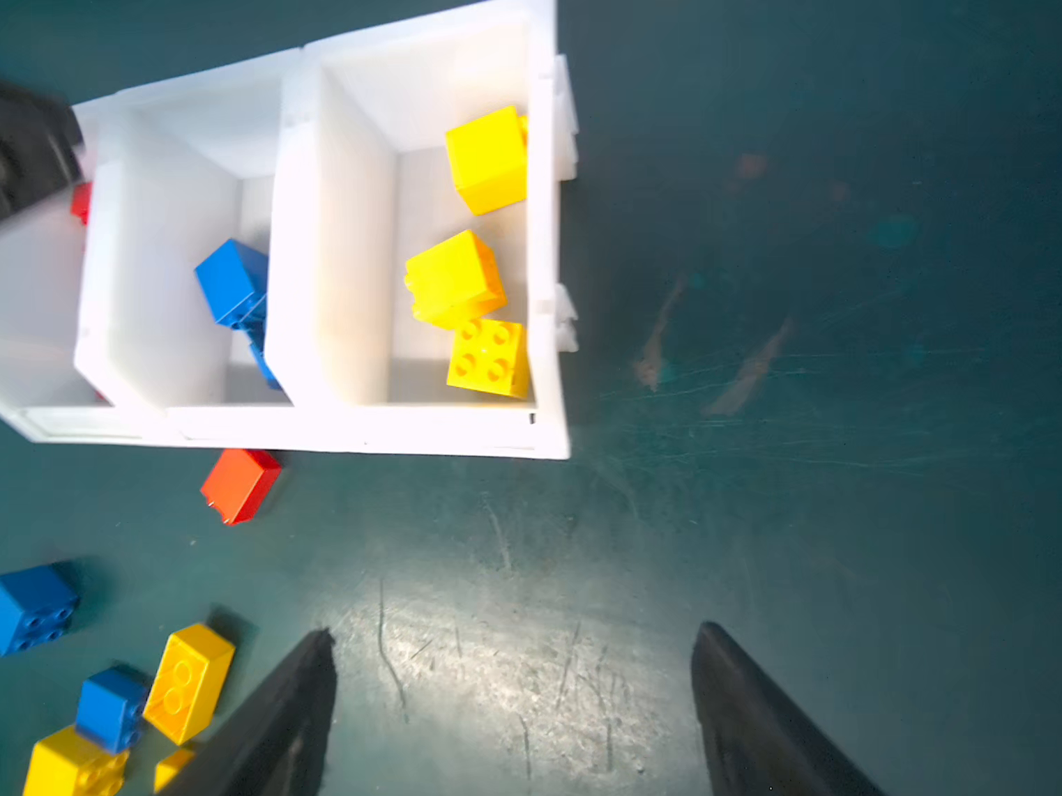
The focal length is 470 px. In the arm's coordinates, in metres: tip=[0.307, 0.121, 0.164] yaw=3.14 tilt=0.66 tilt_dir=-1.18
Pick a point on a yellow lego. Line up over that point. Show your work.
Yellow lego: pixel (199, 654)
Going straight down, the gripper lands at: (582, 537)
Offset right in the image ≈ -0.224 m
Offset up in the image ≈ -0.069 m
Image right, in the arm's axes = (cos(yaw), sin(yaw)) = (cos(3.14), sin(3.14)) = (-1.000, 0.002)
Image up, in the arm's axes = (-sin(yaw), cos(yaw)) = (-0.002, -1.000)
Move = offset right × image right + offset up × image up = -0.224 × (-1.000, 0.002) + (-0.069) × (-0.002, -1.000) = (0.224, 0.069) m
Goal = tip + move = (0.307, 0.121) + (0.224, 0.069) = (0.531, 0.190) m
Distance to move = √(0.224² + 0.069²) = 0.234 m
Lined up before moving (within 0.02 m)? 0.234 ≥ 0.02, so no
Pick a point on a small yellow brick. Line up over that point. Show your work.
Small yellow brick: pixel (454, 286)
Going straight down, the gripper lands at: (582, 537)
Offset right in the image ≈ -0.057 m
Offset up in the image ≈ 0.119 m
Image right, in the arm's axes = (cos(yaw), sin(yaw)) = (cos(3.14), sin(3.14)) = (-1.000, 0.002)
Image up, in the arm's axes = (-sin(yaw), cos(yaw)) = (-0.002, -1.000)
Move = offset right × image right + offset up × image up = -0.057 × (-1.000, 0.002) + 0.119 × (-0.002, -1.000) = (0.057, -0.119) m
Goal = tip + move = (0.307, 0.121) + (0.057, -0.119) = (0.364, 0.002) m
Distance to move = √(0.057² + (-0.119)²) = 0.132 m
Lined up before moving (within 0.02 m)? 0.132 ≥ 0.02, so no
